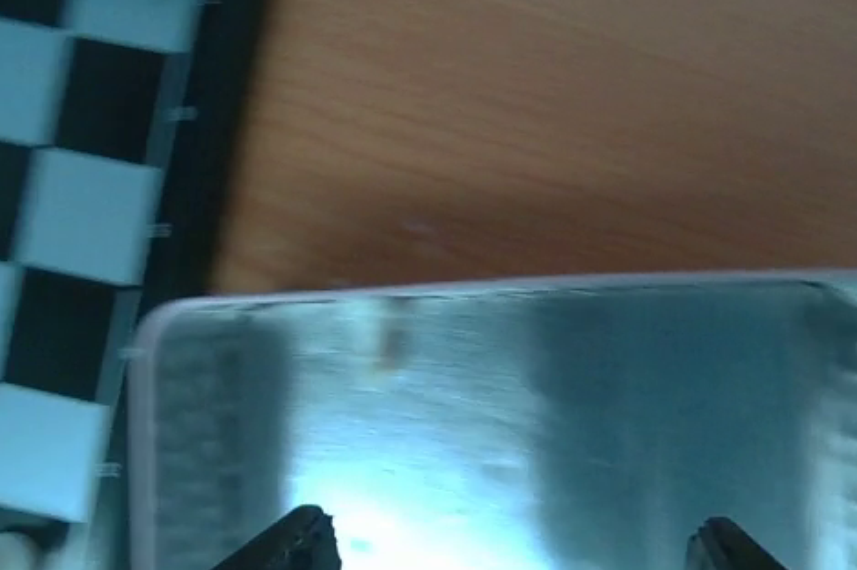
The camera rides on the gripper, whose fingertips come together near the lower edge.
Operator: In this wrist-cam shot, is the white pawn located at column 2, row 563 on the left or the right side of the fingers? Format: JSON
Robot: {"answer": "left"}
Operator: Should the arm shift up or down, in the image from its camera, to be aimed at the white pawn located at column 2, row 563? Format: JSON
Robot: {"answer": "down"}
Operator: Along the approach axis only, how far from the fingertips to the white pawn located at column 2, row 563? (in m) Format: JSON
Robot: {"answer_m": 0.061}
